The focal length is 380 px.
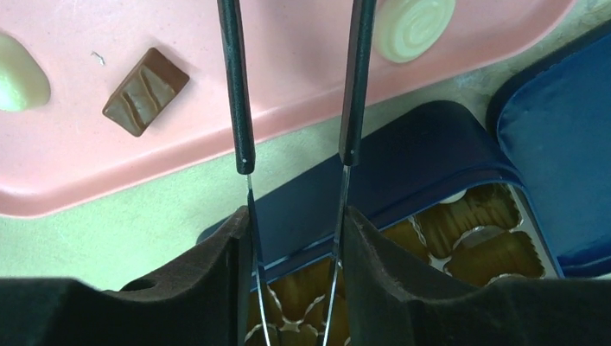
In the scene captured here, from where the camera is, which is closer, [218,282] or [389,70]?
[218,282]

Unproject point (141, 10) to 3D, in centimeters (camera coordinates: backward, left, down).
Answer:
(-14.9, 6.6, -6.5)

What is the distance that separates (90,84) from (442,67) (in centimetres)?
15.7

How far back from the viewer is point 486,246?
21.4 cm

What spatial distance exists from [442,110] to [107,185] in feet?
0.567

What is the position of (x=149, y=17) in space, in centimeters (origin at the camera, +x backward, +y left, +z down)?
(-15.2, 6.3, -6.3)

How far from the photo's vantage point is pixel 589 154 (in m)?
0.209

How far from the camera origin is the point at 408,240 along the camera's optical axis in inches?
7.28

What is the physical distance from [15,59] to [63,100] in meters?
0.025

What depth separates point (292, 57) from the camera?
165mm

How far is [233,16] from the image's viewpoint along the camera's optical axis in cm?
11.5

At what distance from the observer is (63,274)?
0.253m

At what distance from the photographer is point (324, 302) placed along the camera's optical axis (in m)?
0.212

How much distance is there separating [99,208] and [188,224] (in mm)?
52

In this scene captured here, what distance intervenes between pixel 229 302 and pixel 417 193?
92 mm

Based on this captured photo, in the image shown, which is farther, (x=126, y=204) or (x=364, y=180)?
(x=126, y=204)

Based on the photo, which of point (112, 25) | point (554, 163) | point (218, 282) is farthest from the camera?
point (554, 163)

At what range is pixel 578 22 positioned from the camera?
0.165 metres

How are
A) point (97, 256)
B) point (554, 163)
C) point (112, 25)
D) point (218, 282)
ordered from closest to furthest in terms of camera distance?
point (218, 282), point (112, 25), point (554, 163), point (97, 256)

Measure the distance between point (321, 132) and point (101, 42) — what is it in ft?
0.352

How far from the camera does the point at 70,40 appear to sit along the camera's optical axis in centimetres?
15.5

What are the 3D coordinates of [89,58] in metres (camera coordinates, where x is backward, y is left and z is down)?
(-0.160, 0.093, -0.050)

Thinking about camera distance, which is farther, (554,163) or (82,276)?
(82,276)
